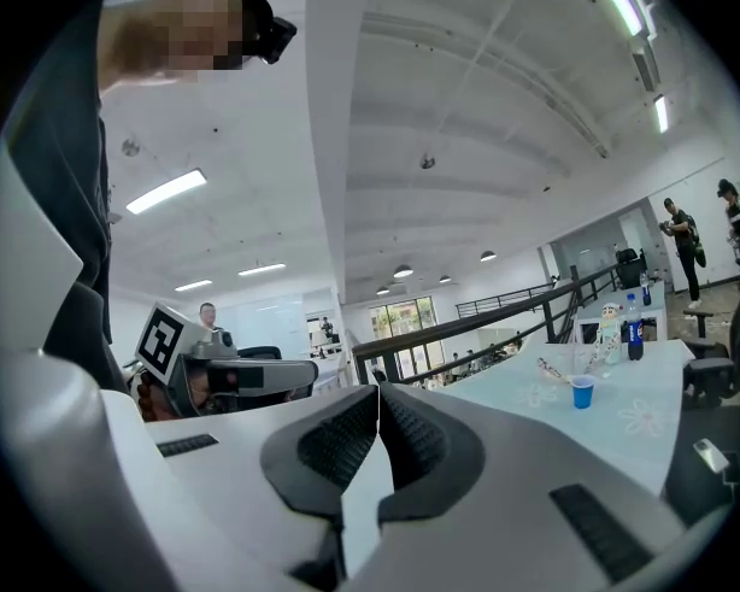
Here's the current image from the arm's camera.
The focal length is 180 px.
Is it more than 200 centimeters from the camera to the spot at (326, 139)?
no
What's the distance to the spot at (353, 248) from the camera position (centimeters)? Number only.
533.1
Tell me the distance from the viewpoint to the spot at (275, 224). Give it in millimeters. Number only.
3914
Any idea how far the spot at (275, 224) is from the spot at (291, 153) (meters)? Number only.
2.015
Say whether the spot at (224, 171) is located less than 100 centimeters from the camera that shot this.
no
